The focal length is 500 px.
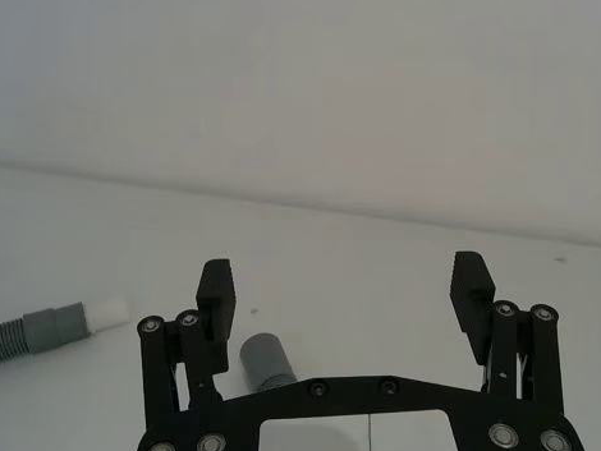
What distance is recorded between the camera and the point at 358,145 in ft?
1.48

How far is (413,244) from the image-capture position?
0.44 metres

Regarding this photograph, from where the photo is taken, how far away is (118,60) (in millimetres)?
455

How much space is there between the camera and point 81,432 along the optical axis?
291mm

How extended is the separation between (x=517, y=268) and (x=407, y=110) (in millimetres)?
163

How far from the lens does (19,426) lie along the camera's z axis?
29.4 cm

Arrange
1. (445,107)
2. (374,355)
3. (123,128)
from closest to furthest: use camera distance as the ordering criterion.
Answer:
(374,355), (445,107), (123,128)

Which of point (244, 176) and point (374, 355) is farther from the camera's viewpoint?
point (244, 176)

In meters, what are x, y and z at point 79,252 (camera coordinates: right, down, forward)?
(-0.183, 0.022, 0.425)

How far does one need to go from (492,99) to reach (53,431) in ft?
1.26

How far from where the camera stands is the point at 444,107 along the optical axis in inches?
16.25

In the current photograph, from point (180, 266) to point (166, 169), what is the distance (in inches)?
5.49

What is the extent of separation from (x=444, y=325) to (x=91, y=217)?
324mm

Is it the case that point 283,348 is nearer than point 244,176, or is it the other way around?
point 283,348

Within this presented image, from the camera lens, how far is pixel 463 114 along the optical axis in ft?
1.35

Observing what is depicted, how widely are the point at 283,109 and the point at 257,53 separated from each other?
53 mm

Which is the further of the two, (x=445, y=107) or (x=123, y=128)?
(x=123, y=128)

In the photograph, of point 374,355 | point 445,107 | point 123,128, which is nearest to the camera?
point 374,355

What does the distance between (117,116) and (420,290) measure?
1.072 ft

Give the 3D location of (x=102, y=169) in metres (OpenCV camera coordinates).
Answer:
(-0.204, -0.059, 0.529)

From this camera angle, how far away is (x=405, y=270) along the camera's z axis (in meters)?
0.41

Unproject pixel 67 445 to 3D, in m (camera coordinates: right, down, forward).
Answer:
(-0.129, 0.122, 0.284)

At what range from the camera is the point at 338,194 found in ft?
1.59
